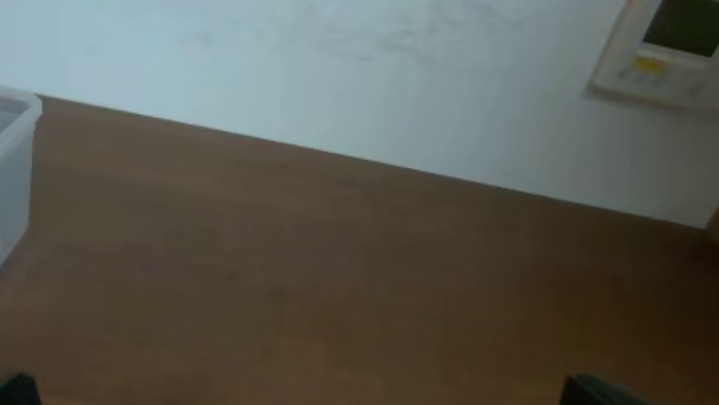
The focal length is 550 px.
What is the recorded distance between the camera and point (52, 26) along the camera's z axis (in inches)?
21.16

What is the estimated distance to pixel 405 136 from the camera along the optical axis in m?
0.642

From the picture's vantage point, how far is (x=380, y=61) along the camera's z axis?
0.596m

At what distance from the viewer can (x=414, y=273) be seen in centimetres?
46.5

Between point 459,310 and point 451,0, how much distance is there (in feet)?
1.057

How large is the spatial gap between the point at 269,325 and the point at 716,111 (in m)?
0.585

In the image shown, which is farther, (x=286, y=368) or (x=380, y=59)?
(x=380, y=59)

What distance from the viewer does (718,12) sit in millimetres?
601

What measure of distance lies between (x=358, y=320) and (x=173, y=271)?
0.136 metres

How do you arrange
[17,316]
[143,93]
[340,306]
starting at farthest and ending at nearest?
[143,93], [340,306], [17,316]

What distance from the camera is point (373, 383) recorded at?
1.121 ft

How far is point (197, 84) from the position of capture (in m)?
0.586

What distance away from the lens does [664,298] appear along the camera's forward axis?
551 mm

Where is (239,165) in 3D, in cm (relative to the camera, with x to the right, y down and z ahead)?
(-12.4, -3.8, 54.9)

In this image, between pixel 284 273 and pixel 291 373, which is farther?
pixel 284 273

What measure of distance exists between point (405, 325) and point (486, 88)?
1.076 ft

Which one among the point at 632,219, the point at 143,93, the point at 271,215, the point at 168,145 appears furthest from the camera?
the point at 632,219

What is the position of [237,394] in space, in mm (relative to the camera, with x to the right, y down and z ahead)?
(-69, 109, 303)

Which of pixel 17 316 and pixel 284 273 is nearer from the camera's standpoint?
pixel 17 316

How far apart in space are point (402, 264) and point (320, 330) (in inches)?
4.83

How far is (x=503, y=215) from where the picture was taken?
0.613 metres

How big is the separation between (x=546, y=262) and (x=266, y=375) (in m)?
0.328

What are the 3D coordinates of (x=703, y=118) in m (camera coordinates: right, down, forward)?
(0.390, -0.096, 0.669)
